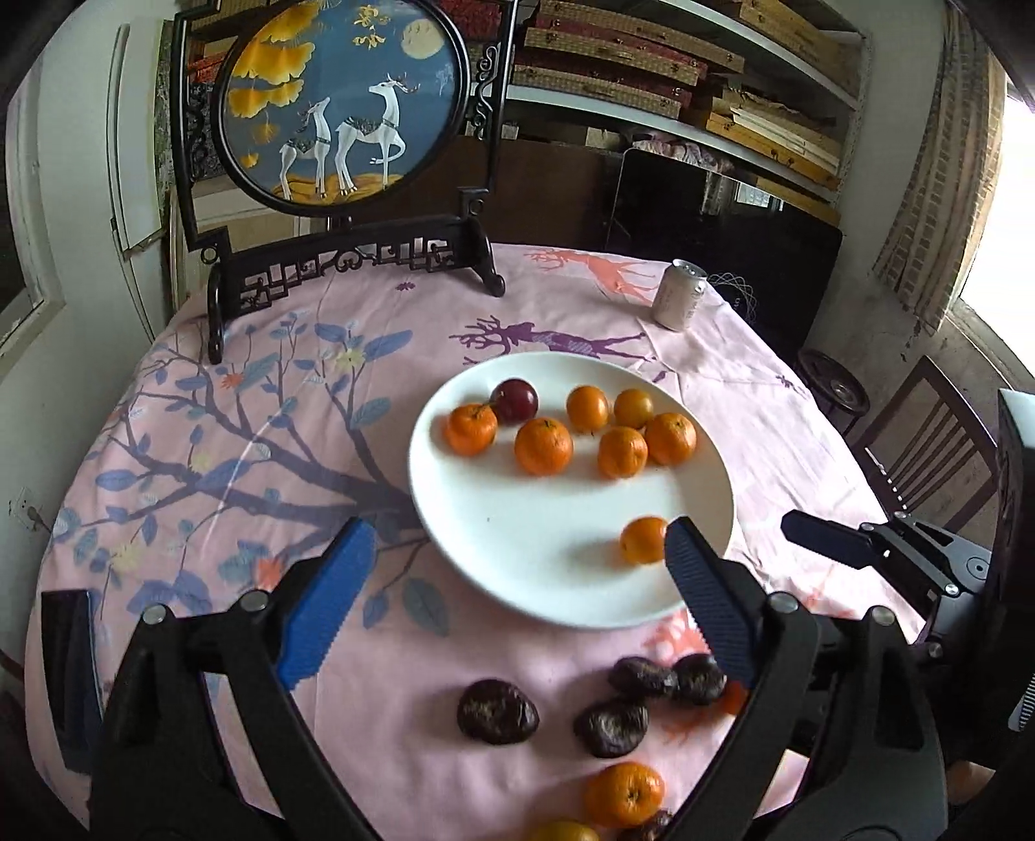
The physical width of the bigger mandarin @ <544, 447> comes out to four centimetres.
In terms of distance to the camera, between the bigger mandarin @ <544, 447> and the dark wrinkled fruit @ <497, 713> the larger belongs to the bigger mandarin.
